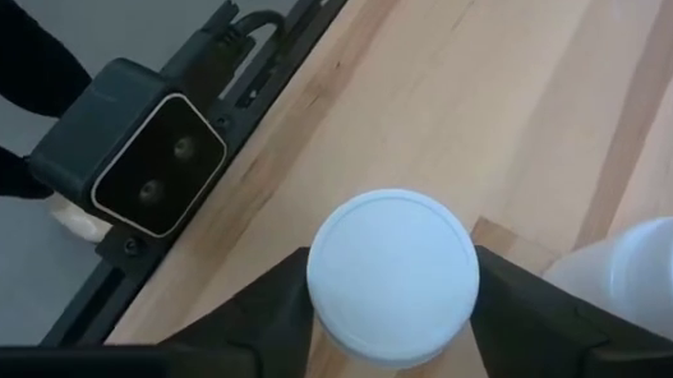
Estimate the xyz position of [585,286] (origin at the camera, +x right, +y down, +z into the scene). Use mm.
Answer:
(67, 26, 108)

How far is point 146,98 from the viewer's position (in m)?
0.124

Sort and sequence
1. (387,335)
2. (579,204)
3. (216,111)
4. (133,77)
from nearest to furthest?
(387,335), (133,77), (579,204), (216,111)

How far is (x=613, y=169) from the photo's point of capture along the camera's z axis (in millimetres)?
156

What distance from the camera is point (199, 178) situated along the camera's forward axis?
15.4cm

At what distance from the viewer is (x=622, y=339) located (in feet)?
0.193

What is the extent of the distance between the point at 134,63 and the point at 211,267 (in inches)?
3.00

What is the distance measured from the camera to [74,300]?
0.523 ft

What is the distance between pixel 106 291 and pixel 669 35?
0.840 ft

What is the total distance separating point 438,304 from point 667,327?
47 millimetres

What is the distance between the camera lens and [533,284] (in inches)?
3.14

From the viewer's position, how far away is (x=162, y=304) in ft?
0.513

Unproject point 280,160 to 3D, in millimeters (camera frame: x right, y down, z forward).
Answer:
(-23, -12, 172)

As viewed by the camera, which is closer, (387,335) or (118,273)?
(387,335)

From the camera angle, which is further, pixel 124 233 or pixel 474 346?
pixel 124 233

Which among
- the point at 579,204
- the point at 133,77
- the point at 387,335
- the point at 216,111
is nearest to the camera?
the point at 387,335

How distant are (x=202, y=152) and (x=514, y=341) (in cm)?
11.6

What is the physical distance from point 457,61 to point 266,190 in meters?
0.100

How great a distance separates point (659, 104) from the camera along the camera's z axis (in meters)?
0.163

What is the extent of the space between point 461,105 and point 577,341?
129 mm

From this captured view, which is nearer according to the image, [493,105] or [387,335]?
[387,335]

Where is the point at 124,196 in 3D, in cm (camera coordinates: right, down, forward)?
(-6.4, 0.2, 12.8)

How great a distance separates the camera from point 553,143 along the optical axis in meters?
0.162
